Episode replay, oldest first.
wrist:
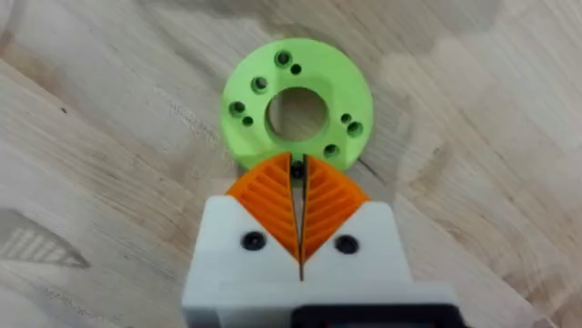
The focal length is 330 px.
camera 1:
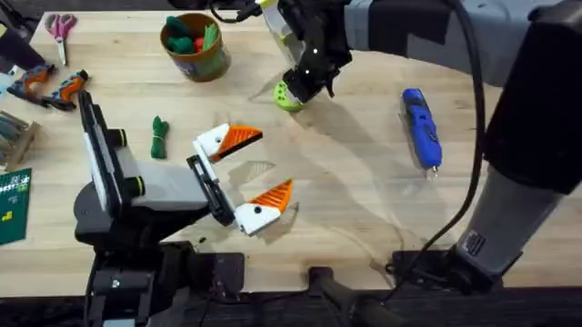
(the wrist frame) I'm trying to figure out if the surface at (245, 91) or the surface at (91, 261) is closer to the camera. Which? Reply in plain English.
That's the surface at (245, 91).

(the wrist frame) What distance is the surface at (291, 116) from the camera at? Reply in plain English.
Its depth is about 210 mm.

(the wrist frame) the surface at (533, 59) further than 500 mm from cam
Nope.

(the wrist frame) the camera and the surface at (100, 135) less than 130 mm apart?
Nope.

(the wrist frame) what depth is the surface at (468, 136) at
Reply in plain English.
Around 223 mm.

